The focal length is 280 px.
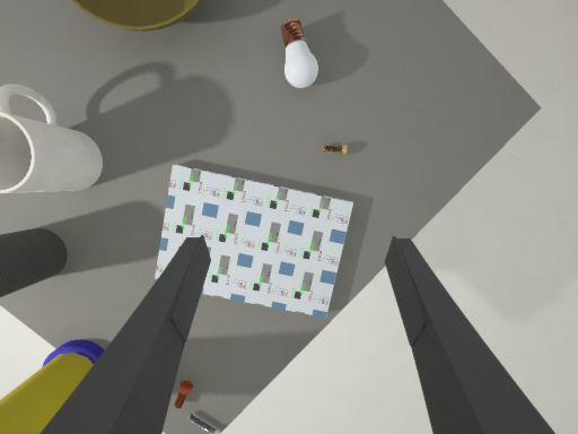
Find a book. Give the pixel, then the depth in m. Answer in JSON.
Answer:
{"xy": [257, 239], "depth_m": 0.372}

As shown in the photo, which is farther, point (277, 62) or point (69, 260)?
point (69, 260)

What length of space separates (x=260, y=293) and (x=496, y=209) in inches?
45.06

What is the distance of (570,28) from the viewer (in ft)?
3.384

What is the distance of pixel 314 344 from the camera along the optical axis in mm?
1171

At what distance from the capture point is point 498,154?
108.4cm

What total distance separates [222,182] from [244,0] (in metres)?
0.231

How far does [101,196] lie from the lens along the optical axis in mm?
378

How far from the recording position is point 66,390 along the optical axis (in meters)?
0.337

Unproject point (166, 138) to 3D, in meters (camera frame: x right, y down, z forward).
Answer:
(-0.164, -0.105, 0.370)

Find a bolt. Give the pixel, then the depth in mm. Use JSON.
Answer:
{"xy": [336, 148], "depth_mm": 364}

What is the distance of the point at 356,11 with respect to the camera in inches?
13.92

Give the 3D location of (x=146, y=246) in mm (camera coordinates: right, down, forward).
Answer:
(-200, 42, 387)

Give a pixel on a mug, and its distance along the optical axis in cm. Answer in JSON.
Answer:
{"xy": [50, 148], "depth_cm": 29.0}

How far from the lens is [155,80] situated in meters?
0.361

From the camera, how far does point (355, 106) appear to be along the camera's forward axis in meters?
0.368

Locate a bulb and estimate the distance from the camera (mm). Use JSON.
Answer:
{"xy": [298, 55], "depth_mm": 322}

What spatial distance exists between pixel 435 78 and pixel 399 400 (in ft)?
4.353

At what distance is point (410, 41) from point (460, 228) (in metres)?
0.969

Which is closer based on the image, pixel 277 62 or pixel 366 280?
pixel 277 62

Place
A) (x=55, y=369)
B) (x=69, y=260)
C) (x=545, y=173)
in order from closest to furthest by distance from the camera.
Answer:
(x=55, y=369)
(x=69, y=260)
(x=545, y=173)
